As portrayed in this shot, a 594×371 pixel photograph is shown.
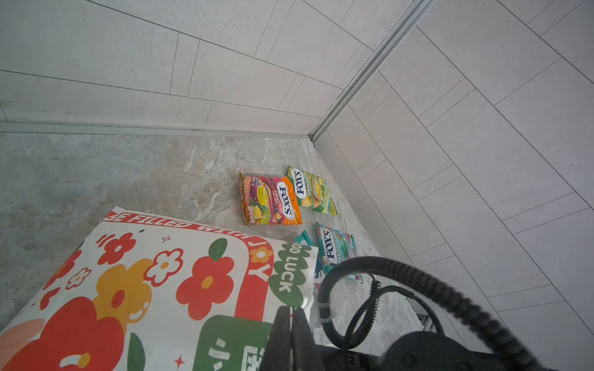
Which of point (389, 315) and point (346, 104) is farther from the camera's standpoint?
point (346, 104)

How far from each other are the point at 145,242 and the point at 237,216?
289mm

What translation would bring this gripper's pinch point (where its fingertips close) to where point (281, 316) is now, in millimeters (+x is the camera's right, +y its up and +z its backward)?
(-1, 9, 16)

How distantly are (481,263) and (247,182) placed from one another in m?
0.671

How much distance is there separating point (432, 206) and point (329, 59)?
513 millimetres

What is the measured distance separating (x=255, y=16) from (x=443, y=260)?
77.8 centimetres

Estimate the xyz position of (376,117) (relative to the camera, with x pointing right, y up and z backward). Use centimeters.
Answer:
(31.0, 25.8, -71.7)

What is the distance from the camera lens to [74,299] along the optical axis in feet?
0.549

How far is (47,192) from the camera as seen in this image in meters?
0.315

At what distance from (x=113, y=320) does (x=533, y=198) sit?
2.588 ft

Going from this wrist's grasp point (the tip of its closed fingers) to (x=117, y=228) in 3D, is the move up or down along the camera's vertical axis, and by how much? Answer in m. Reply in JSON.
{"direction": "up", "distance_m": 0.021}

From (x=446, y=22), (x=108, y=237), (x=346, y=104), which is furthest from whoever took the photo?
(x=346, y=104)

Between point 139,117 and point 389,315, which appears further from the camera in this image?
point 389,315

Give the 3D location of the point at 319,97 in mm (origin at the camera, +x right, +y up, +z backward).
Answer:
(108, 319, -712)

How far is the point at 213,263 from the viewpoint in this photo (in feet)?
0.542

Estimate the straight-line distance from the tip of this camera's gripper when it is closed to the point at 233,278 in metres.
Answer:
0.075

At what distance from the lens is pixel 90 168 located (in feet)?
1.189

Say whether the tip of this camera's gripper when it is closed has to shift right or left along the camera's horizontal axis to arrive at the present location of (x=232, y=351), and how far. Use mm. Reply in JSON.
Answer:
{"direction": "left", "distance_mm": 34}

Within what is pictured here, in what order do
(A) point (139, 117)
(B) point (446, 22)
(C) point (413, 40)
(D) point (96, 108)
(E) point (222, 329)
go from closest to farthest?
(E) point (222, 329) → (D) point (96, 108) → (A) point (139, 117) → (B) point (446, 22) → (C) point (413, 40)

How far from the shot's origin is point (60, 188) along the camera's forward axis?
32.5 cm

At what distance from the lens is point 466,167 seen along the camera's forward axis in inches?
22.27

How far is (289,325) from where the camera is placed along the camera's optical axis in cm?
7.4

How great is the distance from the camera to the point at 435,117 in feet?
1.964

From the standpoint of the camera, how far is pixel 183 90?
0.455 m

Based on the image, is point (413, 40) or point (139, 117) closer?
point (139, 117)

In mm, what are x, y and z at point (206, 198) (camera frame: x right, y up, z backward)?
(-178, -2, -456)

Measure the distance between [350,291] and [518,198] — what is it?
0.460m
